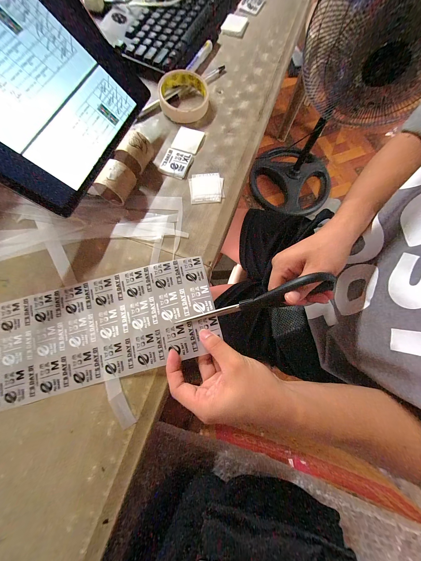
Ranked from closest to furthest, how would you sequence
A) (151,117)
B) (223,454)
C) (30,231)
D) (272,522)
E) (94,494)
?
(94,494) → (272,522) → (30,231) → (223,454) → (151,117)

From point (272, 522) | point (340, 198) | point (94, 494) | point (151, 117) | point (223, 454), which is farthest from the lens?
point (340, 198)

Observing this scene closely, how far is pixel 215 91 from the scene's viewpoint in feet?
1.198

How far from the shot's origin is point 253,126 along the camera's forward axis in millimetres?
342

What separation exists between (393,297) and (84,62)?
0.486 meters

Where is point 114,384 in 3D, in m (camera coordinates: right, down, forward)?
(-0.116, 0.126, 0.231)

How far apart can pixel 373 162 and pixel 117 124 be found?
378 mm

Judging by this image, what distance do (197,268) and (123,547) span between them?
0.354m

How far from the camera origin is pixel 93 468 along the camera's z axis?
0.212m

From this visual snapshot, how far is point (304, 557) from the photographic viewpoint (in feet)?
0.693

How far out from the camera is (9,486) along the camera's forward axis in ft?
0.692

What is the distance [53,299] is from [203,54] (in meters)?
0.521

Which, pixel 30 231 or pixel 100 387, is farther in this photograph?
pixel 30 231

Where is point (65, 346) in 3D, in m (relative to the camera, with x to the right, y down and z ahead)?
(-0.187, 0.086, 0.246)

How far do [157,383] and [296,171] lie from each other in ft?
4.541

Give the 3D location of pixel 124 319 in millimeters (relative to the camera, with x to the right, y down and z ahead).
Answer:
(-113, 52, 251)

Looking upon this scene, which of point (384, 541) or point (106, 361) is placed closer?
point (106, 361)

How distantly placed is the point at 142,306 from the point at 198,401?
0.133 metres

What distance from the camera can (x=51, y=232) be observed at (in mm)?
278

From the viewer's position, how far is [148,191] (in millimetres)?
303

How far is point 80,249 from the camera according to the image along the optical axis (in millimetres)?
273

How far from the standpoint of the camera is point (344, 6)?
21.45 inches
